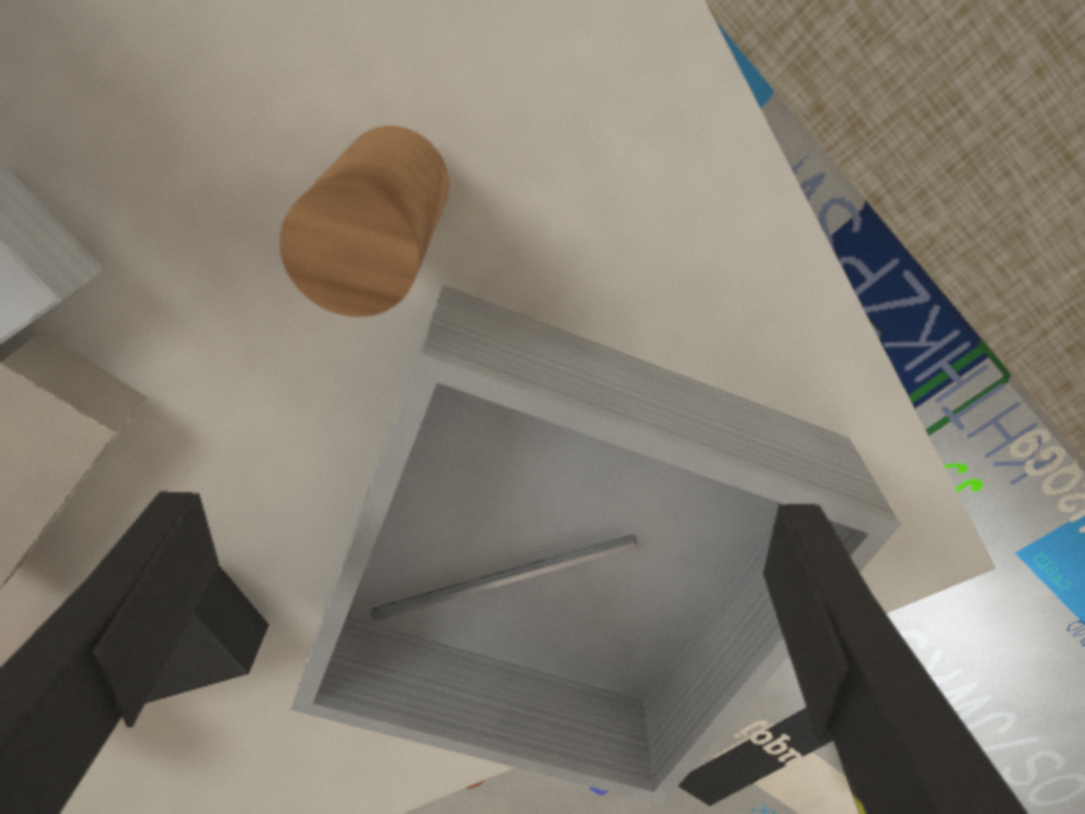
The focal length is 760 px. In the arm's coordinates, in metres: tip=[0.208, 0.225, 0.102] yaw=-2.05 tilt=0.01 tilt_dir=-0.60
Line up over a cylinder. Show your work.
Cylinder: pixel (367, 223)
Where the gripper would land: (504, 391)
Error right in the picture ≈ -0.020 m
Error up in the picture ≈ 0.056 m
Picture right, in the arm's axes = (cos(yaw), sin(yaw)) = (cos(-2.05), sin(-2.05)) = (-0.461, -0.887)
Picture up, in the arm's axes = (-sin(yaw), cos(yaw)) = (0.887, -0.461)
Move = error right * picture right + error up * picture up = -0.020 * (-0.461, -0.887) + 0.056 * (0.887, -0.461) = (0.059, -0.008) m
Target = tip + move = (0.208, 0.225) + (0.059, -0.008) = (0.267, 0.217) m
Length of the move = sqrt(0.059^2 + (-0.008)^2) = 0.060 m
Lined up already (within 0.02 m)? 0.060 >= 0.02, so no
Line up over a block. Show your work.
Block: pixel (51, 436)
Where the gripper would land: (504, 391)
Error right in the picture ≈ -0.109 m
Error up in the picture ≈ -0.008 m
Picture right, in the arm's axes = (cos(yaw), sin(yaw)) = (cos(-2.05), sin(-2.05)) = (-0.461, -0.887)
Picture up, in the arm's axes = (-sin(yaw), cos(yaw)) = (0.887, -0.461)
Move = error right * picture right + error up * picture up = -0.109 * (-0.461, -0.887) + (-0.008) * (0.887, -0.461) = (0.043, 0.100) m
Target = tip + move = (0.208, 0.225) + (0.043, 0.100) = (0.251, 0.325) m
Length of the move = sqrt(0.043^2 + 0.100^2) = 0.109 m
Lined up already (within 0.02 m)? 0.109 >= 0.02, so no
